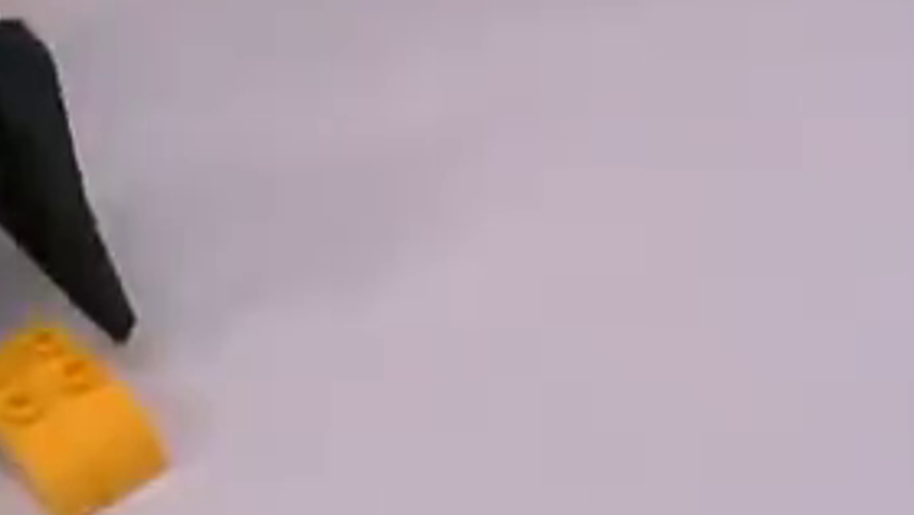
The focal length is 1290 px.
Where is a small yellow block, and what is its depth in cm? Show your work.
Location: (76, 434)
Edge pixels: (10, 460), (112, 378)
Size in the image = √((112 - 10)² + (460 - 378)²) = 131 px
True size ≈ 3.2 cm
Depth = focal length · true size / size in the image = 1290 · 3.2 / 131 = 31.5 cm
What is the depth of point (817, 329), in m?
0.369
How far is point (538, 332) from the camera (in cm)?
37.0
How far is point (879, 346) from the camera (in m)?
0.364
